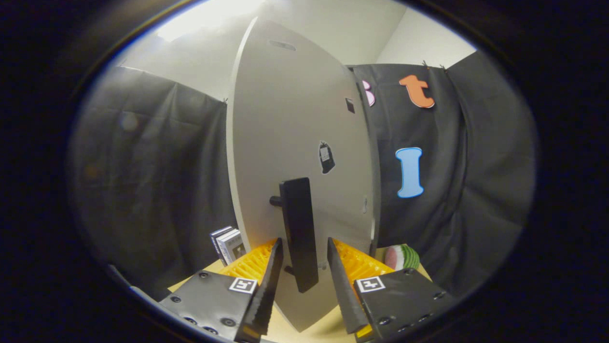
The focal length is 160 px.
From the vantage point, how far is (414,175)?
28.24 inches

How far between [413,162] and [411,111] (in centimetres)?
32.8

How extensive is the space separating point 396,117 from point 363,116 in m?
0.54

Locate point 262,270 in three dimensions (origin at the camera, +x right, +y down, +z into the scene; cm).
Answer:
(-3.0, 7.7, 8.6)

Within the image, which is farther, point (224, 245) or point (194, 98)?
point (194, 98)

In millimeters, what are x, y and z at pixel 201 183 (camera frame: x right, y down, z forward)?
(-635, 76, 826)

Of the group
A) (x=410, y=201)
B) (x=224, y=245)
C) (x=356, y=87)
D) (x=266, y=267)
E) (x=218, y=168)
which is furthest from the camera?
(x=218, y=168)

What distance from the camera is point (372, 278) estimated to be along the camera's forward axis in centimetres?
6.2

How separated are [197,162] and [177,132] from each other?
257mm

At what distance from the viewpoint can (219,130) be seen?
1.01 meters

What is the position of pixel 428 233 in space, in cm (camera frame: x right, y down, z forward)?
(77.4, 43.5, 68.3)

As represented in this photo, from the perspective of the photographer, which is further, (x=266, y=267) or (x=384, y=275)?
(x=266, y=267)

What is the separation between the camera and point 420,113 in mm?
652

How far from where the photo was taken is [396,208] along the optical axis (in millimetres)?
779

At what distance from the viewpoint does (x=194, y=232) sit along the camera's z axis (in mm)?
700

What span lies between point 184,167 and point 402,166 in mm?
1239

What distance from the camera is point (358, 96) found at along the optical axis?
37.3cm

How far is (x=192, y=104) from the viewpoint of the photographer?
770mm

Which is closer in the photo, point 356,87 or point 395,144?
point 356,87

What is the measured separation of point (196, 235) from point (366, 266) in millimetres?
993

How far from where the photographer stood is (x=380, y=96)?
747mm

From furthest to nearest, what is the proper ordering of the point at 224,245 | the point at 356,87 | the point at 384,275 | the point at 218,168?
the point at 218,168, the point at 224,245, the point at 356,87, the point at 384,275

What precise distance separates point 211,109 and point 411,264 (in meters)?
1.57
